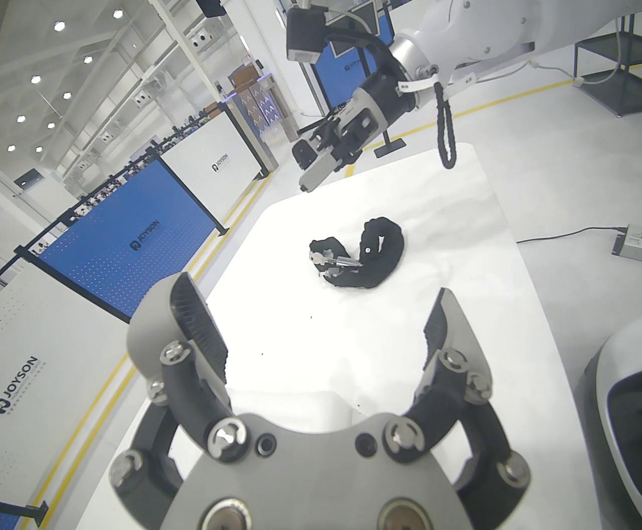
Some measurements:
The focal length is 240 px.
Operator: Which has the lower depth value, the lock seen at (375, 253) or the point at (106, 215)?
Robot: the lock seen at (375, 253)
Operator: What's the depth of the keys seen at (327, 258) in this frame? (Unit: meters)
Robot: 0.37 m
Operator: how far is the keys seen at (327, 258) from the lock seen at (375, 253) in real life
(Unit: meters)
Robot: 0.07 m
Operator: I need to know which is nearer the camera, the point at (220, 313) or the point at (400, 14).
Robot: the point at (220, 313)
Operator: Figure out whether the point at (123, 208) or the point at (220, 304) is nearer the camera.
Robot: the point at (220, 304)
